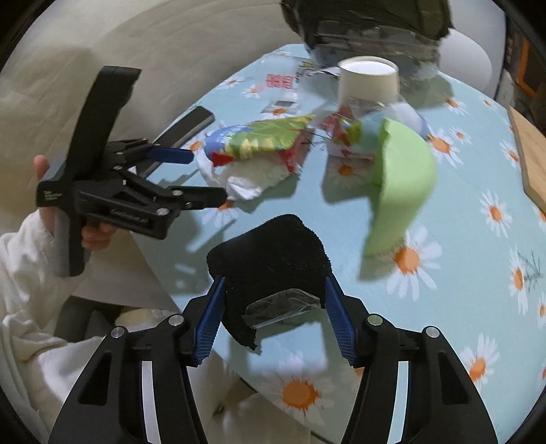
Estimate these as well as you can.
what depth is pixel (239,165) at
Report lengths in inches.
around 7.0 in
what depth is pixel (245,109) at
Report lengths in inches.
around 11.5 in
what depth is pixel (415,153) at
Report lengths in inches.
around 3.5 in
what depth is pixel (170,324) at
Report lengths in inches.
around 2.8 in
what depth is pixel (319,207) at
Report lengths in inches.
around 7.2 in
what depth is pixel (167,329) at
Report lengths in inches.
around 2.6 in
